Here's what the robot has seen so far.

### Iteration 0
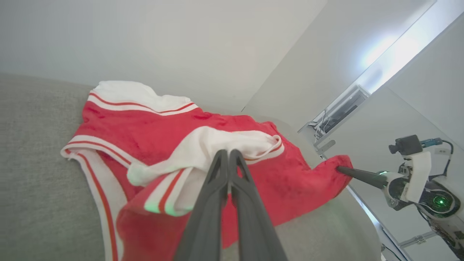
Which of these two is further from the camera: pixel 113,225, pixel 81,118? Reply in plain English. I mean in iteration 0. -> Of pixel 113,225 and pixel 81,118, the camera is farther from pixel 81,118.

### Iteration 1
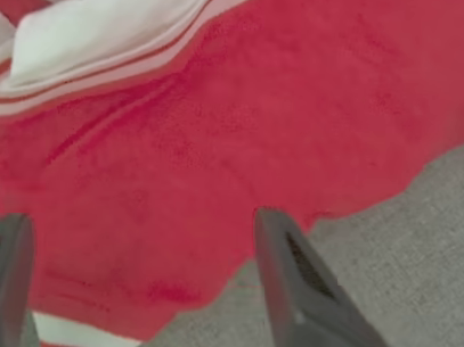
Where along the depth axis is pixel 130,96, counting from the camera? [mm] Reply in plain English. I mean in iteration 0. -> Measured from the camera, pixel 130,96 is 263 mm away.
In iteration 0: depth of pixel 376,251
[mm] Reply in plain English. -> The range from the camera to pixel 376,251 is 379 mm.
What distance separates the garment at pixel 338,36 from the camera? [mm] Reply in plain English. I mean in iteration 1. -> The garment at pixel 338,36 appears at a camera distance of 195 mm.
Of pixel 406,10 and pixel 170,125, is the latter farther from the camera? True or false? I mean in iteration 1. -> False
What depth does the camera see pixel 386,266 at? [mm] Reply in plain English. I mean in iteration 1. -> Pixel 386,266 has a depth from the camera of 205 mm.
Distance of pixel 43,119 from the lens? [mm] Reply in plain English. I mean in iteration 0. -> Measured from the camera, pixel 43,119 is 181 mm away.
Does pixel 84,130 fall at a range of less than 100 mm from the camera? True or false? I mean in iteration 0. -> False
